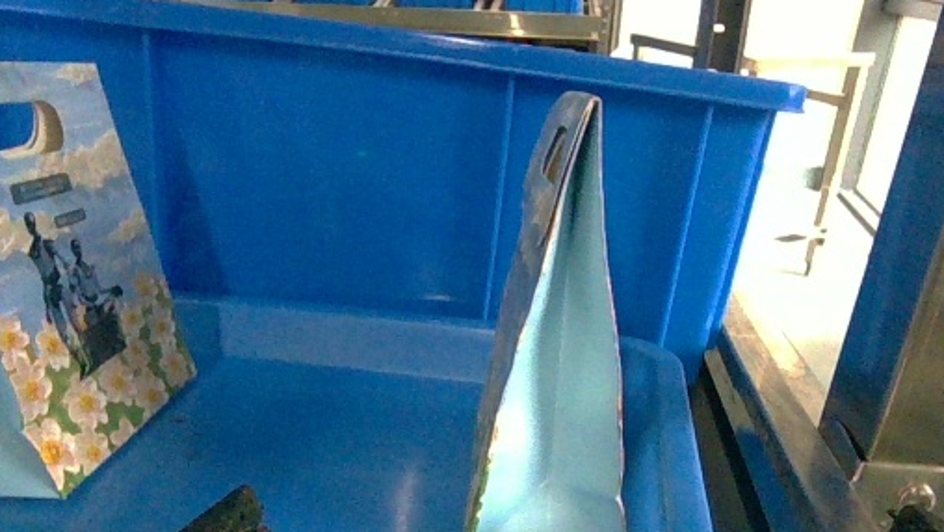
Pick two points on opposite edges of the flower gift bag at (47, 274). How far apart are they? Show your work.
Physical size ≈ 17.4 cm
Endpoints: (47, 66), (47, 495)
Size in pixels = 495 - 66 = 429 px
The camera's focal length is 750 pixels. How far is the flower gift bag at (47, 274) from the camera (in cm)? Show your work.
Depth = focal length × physical size / size in pixels = 750 × 17.4 / 429 = 30.4 cm
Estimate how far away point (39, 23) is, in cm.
38.4
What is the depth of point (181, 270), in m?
0.433
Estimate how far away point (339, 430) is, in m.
0.353
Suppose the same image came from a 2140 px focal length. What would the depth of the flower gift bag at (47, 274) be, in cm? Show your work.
Depth = focal length × physical size / size in pixels = 2140 × 17.4 / 429 = 86.8 cm
